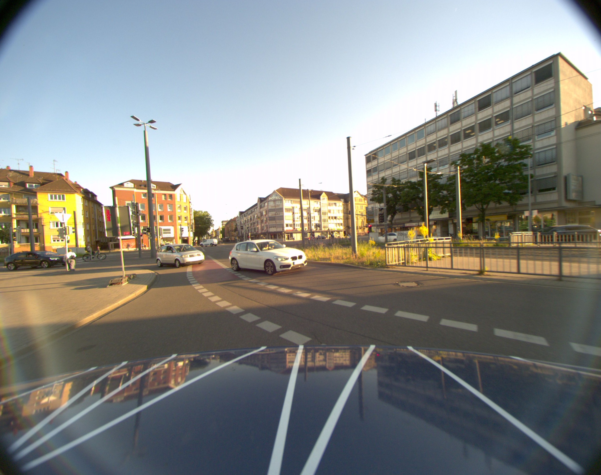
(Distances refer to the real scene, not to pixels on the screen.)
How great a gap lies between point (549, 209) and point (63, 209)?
89031 millimetres

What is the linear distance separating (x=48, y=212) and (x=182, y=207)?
1091 inches

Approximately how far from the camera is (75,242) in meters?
51.5

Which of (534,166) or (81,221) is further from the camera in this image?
(81,221)

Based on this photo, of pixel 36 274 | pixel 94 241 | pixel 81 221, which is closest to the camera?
pixel 36 274

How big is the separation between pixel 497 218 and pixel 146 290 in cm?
3605

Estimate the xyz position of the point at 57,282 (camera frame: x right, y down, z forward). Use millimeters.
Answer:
(-12365, 2155, 10672)

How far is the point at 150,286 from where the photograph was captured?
8.61 meters

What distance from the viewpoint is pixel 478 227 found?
1169 inches

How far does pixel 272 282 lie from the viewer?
7.67 meters

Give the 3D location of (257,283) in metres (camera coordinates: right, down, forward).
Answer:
(-1.65, 1.61, 7.80)

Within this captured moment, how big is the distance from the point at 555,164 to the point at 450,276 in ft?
98.6

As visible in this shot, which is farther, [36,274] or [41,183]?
[41,183]

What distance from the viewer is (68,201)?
50817 mm

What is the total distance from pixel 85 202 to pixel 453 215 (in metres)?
84.9

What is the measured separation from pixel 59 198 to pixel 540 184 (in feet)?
292

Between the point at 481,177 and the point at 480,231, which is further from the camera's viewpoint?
the point at 480,231

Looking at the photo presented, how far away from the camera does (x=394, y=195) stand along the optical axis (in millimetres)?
36614

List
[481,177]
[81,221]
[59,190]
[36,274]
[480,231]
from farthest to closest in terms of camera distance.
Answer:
[81,221], [59,190], [480,231], [481,177], [36,274]

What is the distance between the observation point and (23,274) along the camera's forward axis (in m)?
14.8

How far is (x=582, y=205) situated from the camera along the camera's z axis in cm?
2445

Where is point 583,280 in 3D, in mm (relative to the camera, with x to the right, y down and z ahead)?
(7178, 1028, 5373)

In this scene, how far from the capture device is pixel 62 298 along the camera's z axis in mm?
7117
